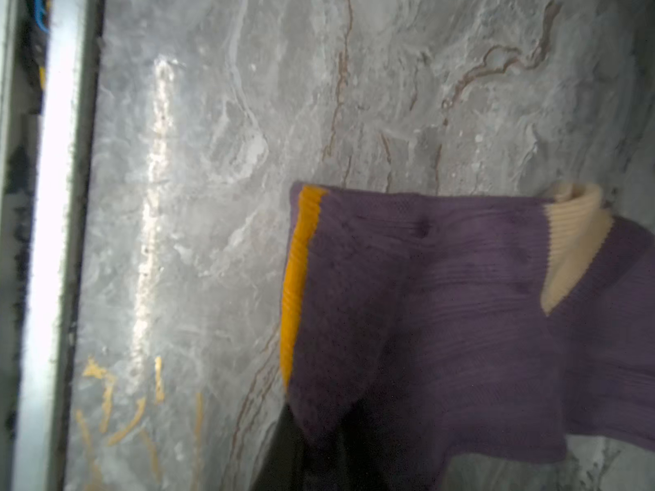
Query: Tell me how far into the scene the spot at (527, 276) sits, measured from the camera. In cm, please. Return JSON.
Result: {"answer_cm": 11.8}
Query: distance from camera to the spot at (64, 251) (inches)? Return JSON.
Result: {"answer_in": 3.2}
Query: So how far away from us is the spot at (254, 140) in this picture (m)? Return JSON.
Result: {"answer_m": 0.093}
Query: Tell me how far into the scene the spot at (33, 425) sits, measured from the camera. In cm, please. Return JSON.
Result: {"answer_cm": 8.1}
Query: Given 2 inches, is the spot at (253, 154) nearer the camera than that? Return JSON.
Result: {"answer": false}
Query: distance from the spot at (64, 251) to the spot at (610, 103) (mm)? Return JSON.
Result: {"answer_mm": 227}
